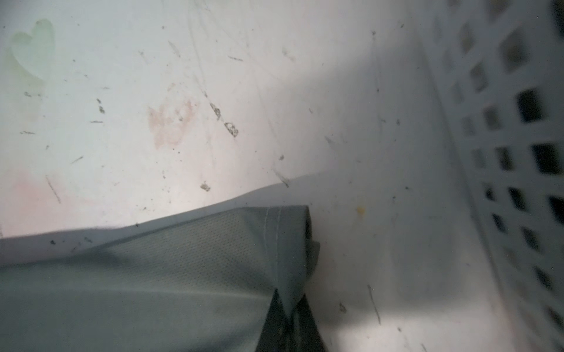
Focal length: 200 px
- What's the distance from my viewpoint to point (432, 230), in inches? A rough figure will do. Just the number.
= 4
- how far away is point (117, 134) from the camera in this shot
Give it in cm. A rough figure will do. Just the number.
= 11
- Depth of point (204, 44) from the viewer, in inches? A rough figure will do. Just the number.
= 4
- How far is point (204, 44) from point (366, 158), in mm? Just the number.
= 101
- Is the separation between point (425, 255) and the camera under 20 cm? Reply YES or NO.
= YES
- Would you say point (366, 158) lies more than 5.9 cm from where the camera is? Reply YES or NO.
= YES
